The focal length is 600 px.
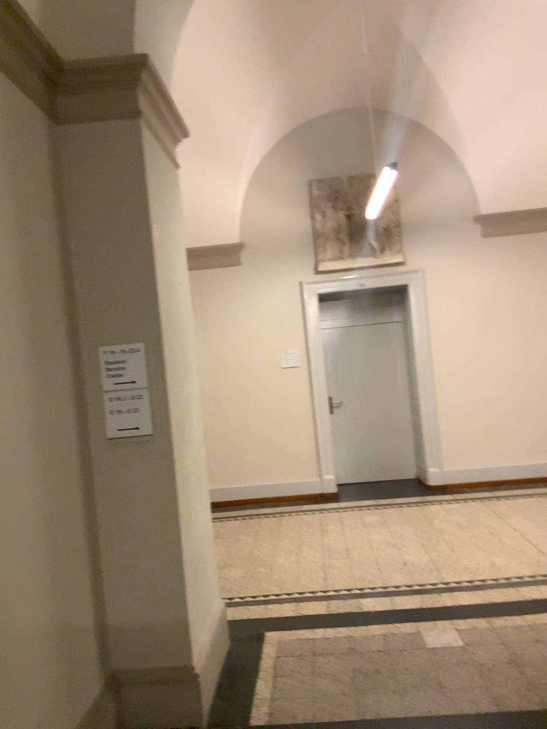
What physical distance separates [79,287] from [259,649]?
218 cm

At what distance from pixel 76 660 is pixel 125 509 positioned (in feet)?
2.06

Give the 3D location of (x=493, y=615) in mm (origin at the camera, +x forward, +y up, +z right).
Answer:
(3500, -1500, 1279)

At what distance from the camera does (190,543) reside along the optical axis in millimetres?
2965

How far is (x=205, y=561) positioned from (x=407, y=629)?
130 centimetres

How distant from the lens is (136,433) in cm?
275

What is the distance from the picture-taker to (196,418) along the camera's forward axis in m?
3.30

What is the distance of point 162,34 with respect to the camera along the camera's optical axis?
280 centimetres

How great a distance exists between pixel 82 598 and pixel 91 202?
68.0 inches

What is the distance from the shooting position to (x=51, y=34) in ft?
8.41

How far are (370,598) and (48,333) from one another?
269cm

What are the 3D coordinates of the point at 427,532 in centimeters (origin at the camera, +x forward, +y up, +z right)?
(497, -145, 128)

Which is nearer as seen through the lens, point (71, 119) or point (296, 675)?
point (71, 119)

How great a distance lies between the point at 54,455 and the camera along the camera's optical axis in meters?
2.38

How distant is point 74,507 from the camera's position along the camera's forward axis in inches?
99.2

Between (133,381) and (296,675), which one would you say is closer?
(133,381)

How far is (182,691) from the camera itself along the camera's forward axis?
2.69m

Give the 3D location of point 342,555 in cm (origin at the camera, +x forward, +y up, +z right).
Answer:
(464, -153, 54)

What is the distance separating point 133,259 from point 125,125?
2.05 feet

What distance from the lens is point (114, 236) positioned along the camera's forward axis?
9.10 ft

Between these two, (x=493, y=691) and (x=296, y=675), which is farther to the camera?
(x=296, y=675)
